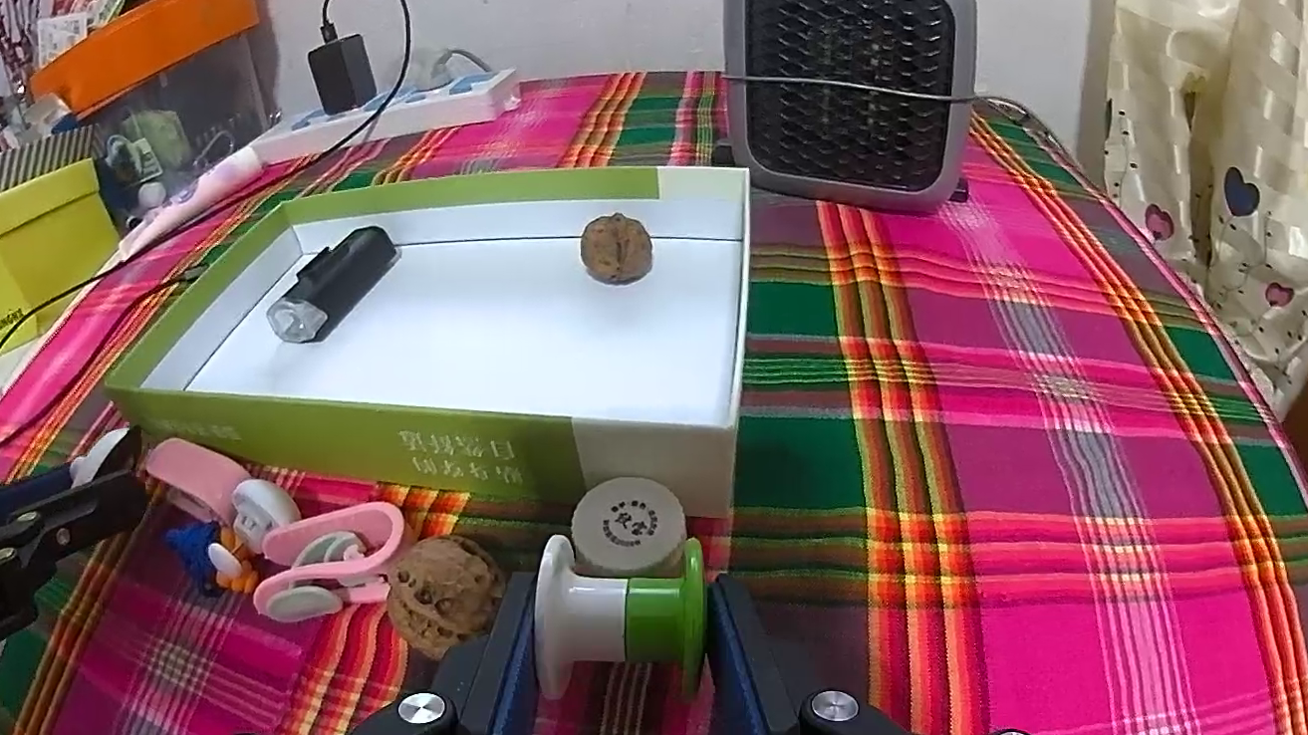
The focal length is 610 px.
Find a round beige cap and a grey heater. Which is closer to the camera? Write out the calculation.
Round beige cap: at (629, 525), depth ≈ 14.0 cm
Grey heater: at (853, 77), depth ≈ 21.8 cm
Compare the depths: 14.0 < 21.8
Closer: round beige cap
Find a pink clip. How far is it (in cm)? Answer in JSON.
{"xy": [330, 557], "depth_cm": 14.8}
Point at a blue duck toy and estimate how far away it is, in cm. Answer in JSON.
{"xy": [197, 545], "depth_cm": 14.7}
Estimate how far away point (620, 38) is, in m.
0.51
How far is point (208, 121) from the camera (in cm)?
47.9
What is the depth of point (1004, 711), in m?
0.11
